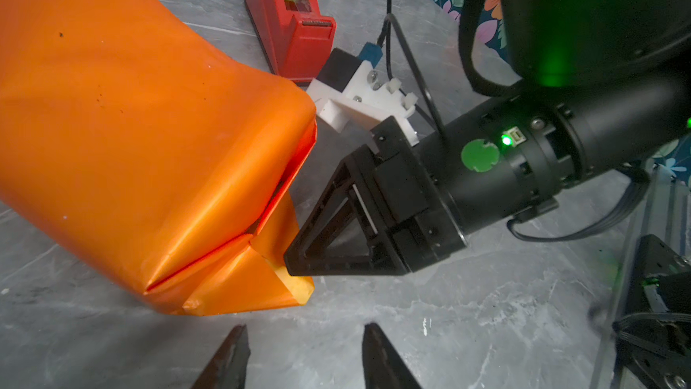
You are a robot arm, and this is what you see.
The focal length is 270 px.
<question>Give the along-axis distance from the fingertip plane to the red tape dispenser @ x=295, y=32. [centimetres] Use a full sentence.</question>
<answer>In the gripper's forward direction, the gap from the tips to the red tape dispenser @ x=295, y=32 measures 22.3 centimetres.</answer>
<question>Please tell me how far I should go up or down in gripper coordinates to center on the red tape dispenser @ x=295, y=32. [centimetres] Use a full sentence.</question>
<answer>The gripper's vertical error to the red tape dispenser @ x=295, y=32, expressed in its own frame, is 9.5 centimetres up.</answer>
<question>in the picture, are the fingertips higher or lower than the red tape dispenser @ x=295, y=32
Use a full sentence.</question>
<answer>The fingertips are lower in the picture.</answer>
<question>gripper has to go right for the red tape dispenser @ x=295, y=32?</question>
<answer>No.</answer>
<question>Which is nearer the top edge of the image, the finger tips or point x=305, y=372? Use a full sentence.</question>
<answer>The finger tips are nearer the top of the image than point x=305, y=372.</answer>
